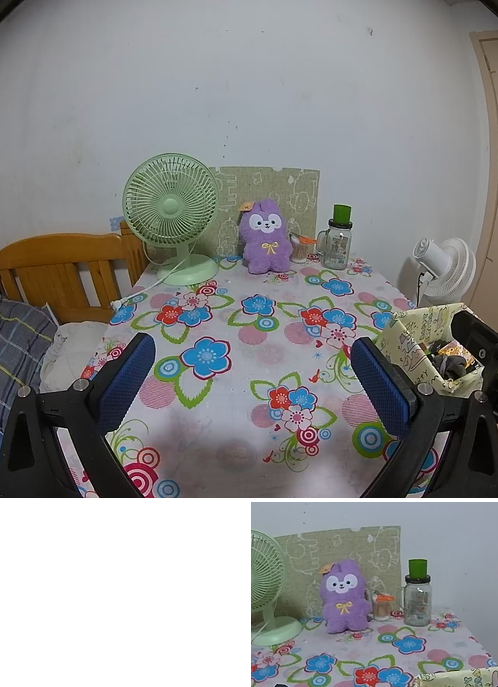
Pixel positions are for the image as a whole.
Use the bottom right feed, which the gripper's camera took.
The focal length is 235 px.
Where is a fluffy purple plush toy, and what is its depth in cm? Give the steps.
Location: (344, 597)
Opposite edges: (322, 598), (366, 593)
Span in pixels = √((366 − 322)² + (598 − 593)²) = 44 px
Physical span ≈ 12.9 cm
Depth = focal length × physical span ÷ span in pixels = 235 × 12.9 ÷ 44 = 68.9 cm
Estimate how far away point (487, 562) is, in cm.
76.7
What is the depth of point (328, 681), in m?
0.451
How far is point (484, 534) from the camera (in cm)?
72.8
